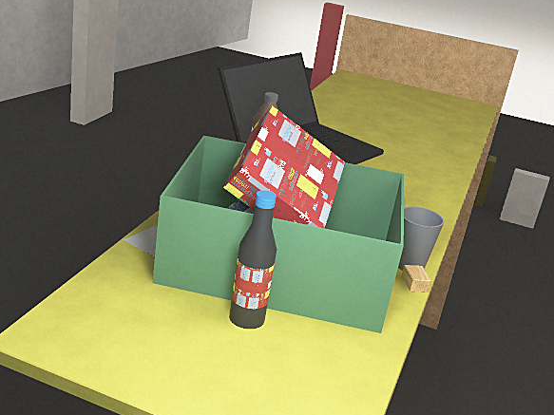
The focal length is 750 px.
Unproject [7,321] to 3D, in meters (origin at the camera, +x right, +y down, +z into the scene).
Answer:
(-0.953, 0.403, 2.621)

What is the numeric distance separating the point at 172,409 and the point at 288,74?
1227 mm

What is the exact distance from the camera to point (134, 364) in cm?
111.0

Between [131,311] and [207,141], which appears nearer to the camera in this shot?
[131,311]

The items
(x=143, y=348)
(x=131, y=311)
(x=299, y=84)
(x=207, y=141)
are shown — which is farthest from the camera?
(x=299, y=84)

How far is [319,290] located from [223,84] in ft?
2.596

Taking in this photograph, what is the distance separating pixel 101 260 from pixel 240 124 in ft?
2.220

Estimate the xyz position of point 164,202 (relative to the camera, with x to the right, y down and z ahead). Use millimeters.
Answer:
(-185, -8, 1235)

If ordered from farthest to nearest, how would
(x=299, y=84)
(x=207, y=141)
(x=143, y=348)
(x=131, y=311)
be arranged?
(x=299, y=84) > (x=207, y=141) > (x=131, y=311) > (x=143, y=348)

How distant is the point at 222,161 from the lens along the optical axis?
4.965 feet

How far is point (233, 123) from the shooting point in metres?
1.895

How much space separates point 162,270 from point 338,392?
37.3 centimetres

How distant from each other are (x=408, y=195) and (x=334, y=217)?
35.0 centimetres

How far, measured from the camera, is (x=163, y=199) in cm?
123.4

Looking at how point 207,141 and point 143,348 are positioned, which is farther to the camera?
point 207,141

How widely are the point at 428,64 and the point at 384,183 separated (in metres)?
1.264

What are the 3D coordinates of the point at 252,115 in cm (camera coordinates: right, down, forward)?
(-6.4, -23.8, 194.4)

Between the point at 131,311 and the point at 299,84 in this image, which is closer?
the point at 131,311

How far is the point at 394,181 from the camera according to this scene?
4.842 feet

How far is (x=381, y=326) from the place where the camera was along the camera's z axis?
50.03 inches

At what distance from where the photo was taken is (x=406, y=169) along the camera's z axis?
1.958 metres

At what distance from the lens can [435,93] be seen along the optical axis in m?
2.625

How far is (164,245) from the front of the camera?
1.270 meters
